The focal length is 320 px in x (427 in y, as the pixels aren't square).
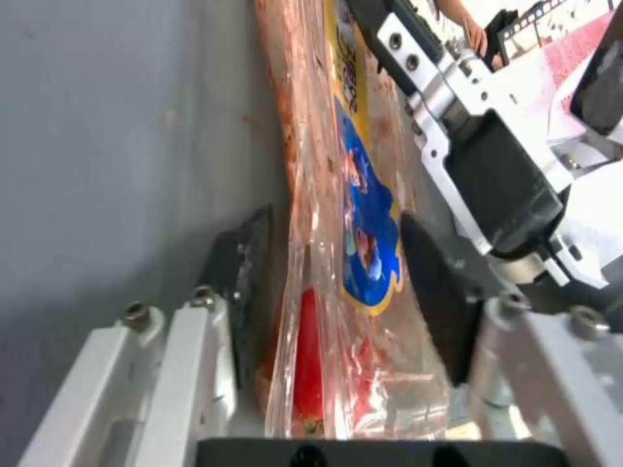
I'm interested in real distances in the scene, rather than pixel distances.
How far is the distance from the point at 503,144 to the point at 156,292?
0.126m

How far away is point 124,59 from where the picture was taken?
0.097 meters

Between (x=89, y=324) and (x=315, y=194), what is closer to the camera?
(x=89, y=324)

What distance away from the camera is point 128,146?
0.092m

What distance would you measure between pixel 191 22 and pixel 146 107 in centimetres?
4.0

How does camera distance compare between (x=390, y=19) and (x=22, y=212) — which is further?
(x=390, y=19)

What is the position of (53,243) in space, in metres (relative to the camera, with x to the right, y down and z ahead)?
(-0.060, 0.002, 0.073)

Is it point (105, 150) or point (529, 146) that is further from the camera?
point (529, 146)

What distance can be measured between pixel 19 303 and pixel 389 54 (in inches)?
5.19

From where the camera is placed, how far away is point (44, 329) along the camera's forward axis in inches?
2.72

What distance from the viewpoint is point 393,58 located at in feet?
0.425

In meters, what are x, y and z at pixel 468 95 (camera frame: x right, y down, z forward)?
(0.061, -0.040, 0.122)

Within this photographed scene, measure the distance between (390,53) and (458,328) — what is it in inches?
3.40

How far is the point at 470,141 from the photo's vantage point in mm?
127

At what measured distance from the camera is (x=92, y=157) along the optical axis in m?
0.084

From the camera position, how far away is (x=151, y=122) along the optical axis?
0.100 m

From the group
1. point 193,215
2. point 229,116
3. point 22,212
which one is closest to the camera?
point 22,212

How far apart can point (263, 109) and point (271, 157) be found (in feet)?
0.060

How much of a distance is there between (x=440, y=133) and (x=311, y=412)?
0.097 meters

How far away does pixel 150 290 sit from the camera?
0.290 feet

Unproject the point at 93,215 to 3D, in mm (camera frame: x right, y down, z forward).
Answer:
(-56, -3, 81)

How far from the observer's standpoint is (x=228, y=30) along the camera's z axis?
13.9cm

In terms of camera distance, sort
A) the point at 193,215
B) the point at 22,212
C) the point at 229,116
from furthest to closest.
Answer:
the point at 229,116 → the point at 193,215 → the point at 22,212
